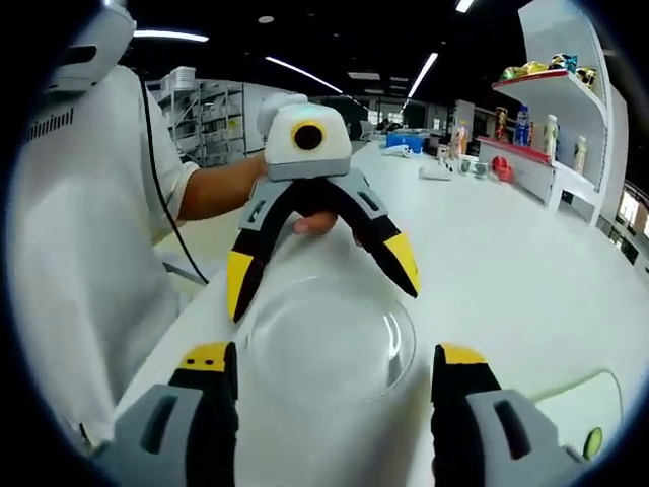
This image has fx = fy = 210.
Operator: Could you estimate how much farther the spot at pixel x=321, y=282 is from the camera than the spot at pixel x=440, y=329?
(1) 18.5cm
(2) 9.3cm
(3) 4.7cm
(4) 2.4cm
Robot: (3)
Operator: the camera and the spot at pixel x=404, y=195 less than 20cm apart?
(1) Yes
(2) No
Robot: (2)
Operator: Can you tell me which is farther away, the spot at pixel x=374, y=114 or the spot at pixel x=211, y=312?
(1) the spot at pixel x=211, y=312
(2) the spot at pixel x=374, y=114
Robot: (2)
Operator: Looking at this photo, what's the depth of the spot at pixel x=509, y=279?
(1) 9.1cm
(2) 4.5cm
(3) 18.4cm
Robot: (3)
